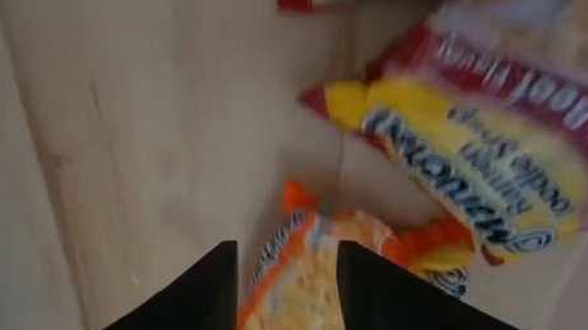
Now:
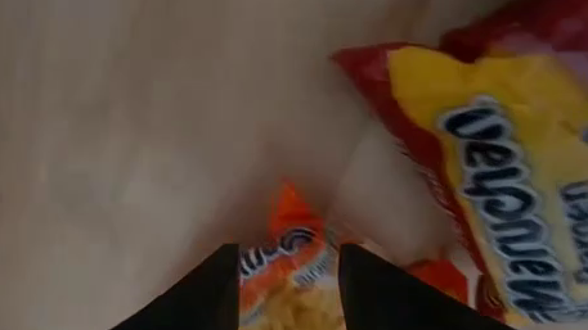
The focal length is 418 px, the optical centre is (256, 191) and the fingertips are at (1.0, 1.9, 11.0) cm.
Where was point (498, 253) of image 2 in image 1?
[453, 204]
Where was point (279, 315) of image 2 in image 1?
[304, 268]
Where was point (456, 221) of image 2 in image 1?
[417, 185]
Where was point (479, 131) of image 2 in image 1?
[388, 127]
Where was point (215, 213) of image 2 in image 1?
[263, 207]
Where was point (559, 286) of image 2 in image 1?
[503, 222]
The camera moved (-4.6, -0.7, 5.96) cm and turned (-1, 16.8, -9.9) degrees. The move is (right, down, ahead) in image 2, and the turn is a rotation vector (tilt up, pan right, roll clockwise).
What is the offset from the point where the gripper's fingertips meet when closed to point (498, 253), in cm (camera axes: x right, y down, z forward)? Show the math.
Match in image 1: (453, 204)
Lens distortion: small
With the camera's turn undone = (453, 204) rotated by (1, -16.8, 9.9) degrees = (314, 217)
Parallax in x = 314 - 498 = -184 px
Pixels from centre = 314 - 256 = 58 px
Depth = (focal length * move right - pixels from centre * move ahead) / parallax = (418 * (-4.6) - 58 * 5.96) / (-184) = (-1922.8 - 345.68) / (-184) = -2268.48 / (-184) = 12.3 cm
Right of the camera = (x - centre x) * depth / focal length = (498 - 256) * 12.3 / 418 = 7.1 cm
Down from the camera = (y - centre y) * depth / focal length = (253 - 191) * 12.3 / 418 = 1.8 cm
Offset = (right, down, depth) - fingertips = (7.1, 1.8, 12.3) - (1.0, 1.9, 11.0) = (6.1, -0.1, 1.3) cm
Would closing now pinch that exact spot? no
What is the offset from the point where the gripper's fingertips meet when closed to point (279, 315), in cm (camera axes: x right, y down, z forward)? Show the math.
Match in image 1: (304, 268)
Lens distortion: small
With the camera's turn undone = (304, 268) rotated by (1, -16.8, 9.9) degrees = (167, 258)
Parallax in x = 167 - 279 = -112 px
Pixels from centre = 167 - 256 = -89 px
Depth = (focal length * move right - pixels from centre * move ahead) / parallax = (418 * (-4.6) - (-89) * 5.96) / (-112) = (-1922.8 - (-530.44)) / (-112) = -1392.36 / (-112) = 12.4 cm
Right of the camera = (x - centre x) * depth / focal length = (279 - 256) * 12.4 / 418 = 0.7 cm
Down from the camera = (y - centre y) * depth / focal length = (315 - 191) * 12.4 / 418 = 3.7 cm
Offset = (right, down, depth) - fingertips = (0.7, 3.7, 12.4) - (1.0, 1.9, 11.0) = (-0.3, 1.8, 1.4) cm
Would closing now pinch that exact spot? no
